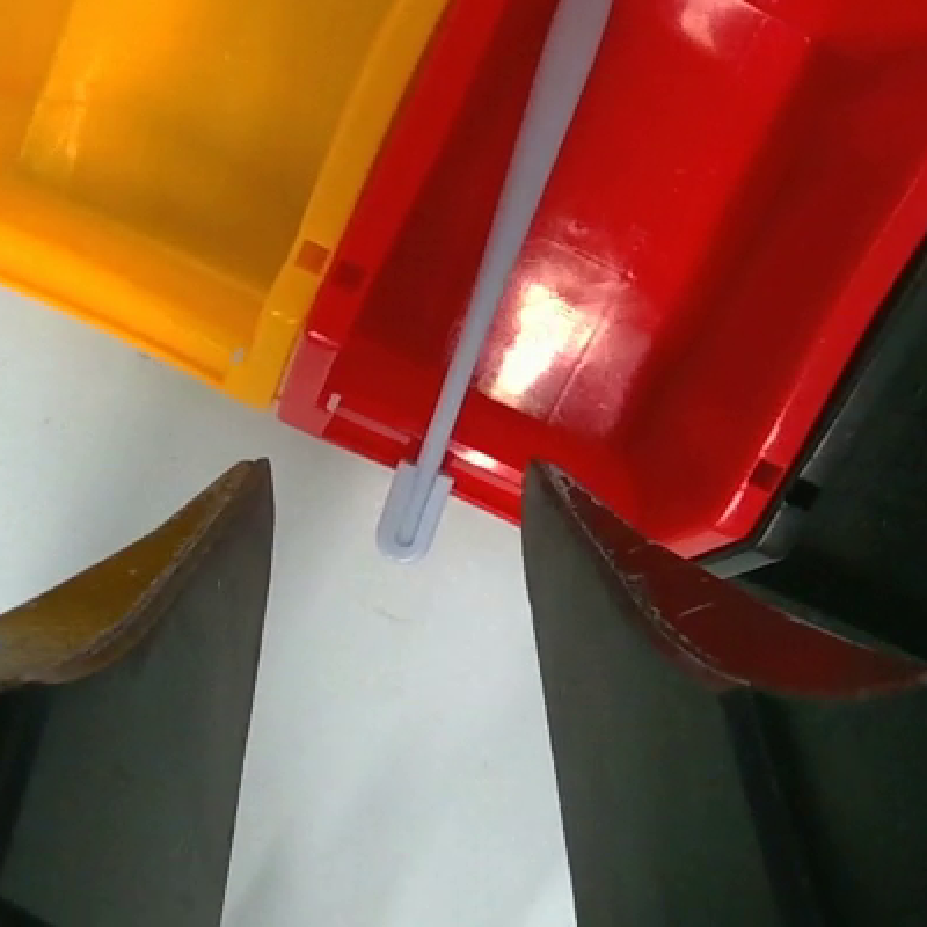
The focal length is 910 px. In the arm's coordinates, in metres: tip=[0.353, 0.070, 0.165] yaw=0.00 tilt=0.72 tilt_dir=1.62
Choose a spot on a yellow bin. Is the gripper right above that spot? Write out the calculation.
Yellow bin: at (147, 28)
Going straight down, the gripper lands at: (420, 351)
Offset right in the image ≈ -0.083 m
Offset up in the image ≈ 0.100 m
Image right, in the arm's axes = (cos(yaw), sin(yaw)) = (cos(0.00), sin(0.00)) = (1.000, 0.000)
Image up, in the arm's axes = (-sin(yaw), cos(yaw)) = (0.000, 1.000)
Move = offset right * image right + offset up * image up = -0.083 * (1.000, 0.000) + 0.100 * (0.000, 1.000) = (-0.083, 0.100) m
Goal = tip + move = (0.353, 0.070) + (-0.083, 0.100) = (0.270, 0.170) m
Distance to move = sqrt((-0.083)^2 + 0.100^2) = 0.130 m
Lined up (within 0.02 m)? 0.130 >= 0.02, so no
